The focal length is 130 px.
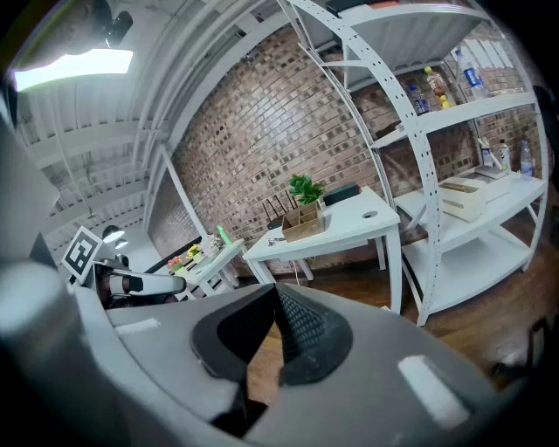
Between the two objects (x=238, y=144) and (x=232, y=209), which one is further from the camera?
(x=232, y=209)

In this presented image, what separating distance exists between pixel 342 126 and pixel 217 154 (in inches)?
48.25

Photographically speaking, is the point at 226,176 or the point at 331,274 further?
the point at 226,176

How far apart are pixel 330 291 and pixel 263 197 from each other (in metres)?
1.058

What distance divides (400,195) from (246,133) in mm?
1340

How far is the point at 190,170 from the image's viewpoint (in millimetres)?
1542

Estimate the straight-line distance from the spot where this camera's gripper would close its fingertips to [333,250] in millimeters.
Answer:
486

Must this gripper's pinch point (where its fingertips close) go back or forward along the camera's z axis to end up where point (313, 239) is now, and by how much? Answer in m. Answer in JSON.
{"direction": "forward", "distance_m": 0.436}

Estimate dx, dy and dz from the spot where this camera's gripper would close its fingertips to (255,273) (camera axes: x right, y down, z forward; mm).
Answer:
(-147, 296, 716)

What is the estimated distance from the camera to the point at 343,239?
1.551ft

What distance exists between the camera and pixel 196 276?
0.854m

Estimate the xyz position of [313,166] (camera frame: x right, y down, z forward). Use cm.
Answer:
(25.9, -41.3, 94.4)

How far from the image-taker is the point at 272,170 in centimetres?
109.3

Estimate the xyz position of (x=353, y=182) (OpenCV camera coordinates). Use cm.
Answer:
(53.7, -27.9, 86.2)

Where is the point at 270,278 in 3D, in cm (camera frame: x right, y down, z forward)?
(-5.7, 38.2, 81.9)

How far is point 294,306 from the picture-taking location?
0.259 feet

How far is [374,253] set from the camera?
957 mm

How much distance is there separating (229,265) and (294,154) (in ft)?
6.183

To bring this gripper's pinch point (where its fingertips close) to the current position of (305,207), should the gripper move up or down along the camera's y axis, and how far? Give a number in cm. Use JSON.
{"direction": "up", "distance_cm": 12.0}

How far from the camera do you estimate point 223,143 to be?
117.8 centimetres

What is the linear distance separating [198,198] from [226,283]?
49.60 inches

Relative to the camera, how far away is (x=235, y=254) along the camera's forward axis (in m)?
1.108

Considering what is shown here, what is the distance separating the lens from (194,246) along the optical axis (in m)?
1.226

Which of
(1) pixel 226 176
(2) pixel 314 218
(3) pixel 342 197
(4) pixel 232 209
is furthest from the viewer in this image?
(4) pixel 232 209

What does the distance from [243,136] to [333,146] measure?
78.7cm

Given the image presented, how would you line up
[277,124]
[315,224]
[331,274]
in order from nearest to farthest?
[315,224], [277,124], [331,274]
